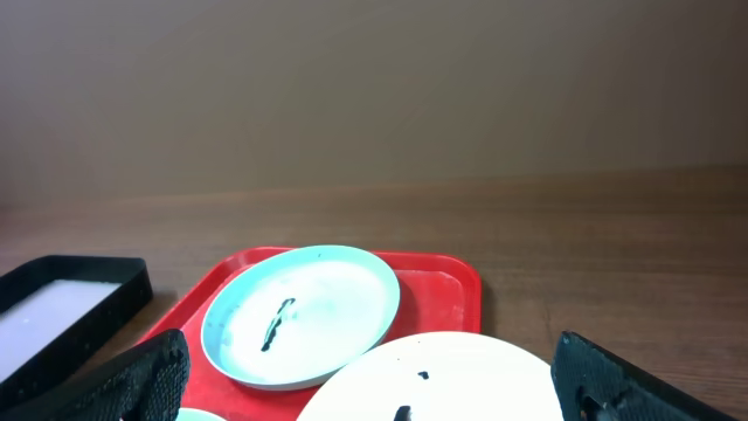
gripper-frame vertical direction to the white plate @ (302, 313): Down.
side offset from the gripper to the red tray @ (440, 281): Right 0.071 m.
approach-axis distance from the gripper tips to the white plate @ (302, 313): 0.226 m.
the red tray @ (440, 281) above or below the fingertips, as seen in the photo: Above.
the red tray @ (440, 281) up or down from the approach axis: Down.
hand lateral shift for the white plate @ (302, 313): Left 0.069 m.
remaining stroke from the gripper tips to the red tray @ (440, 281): 0.259 m.
